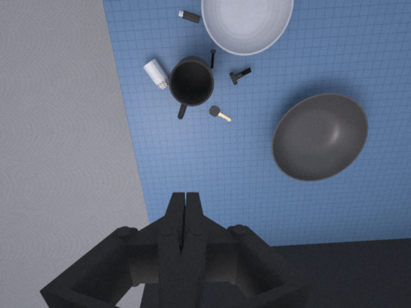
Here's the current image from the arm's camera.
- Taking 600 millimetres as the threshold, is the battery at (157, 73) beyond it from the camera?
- no
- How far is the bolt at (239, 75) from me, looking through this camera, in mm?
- ~427 millimetres
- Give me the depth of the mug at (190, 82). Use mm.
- ~444 millimetres
